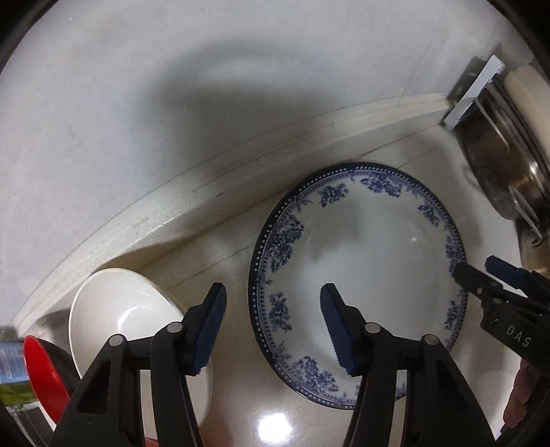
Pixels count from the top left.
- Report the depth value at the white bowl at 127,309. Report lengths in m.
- 0.130 metres.
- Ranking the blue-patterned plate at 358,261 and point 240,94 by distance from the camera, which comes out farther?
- The blue-patterned plate at 358,261.
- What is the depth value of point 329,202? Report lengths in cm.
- 16.6 centimetres.
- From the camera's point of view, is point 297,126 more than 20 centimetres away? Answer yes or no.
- No.
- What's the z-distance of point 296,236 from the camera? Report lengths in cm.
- 15.8 centimetres.
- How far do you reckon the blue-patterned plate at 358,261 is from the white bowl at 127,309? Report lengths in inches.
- 7.4 inches.
